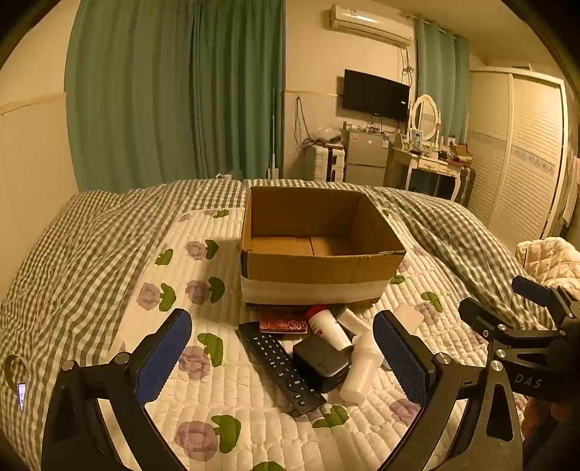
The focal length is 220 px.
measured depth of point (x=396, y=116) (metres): 1.810
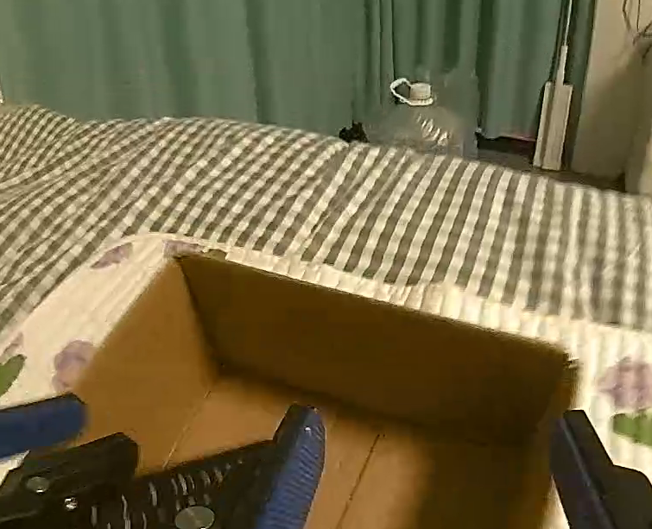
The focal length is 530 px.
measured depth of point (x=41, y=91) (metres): 0.984
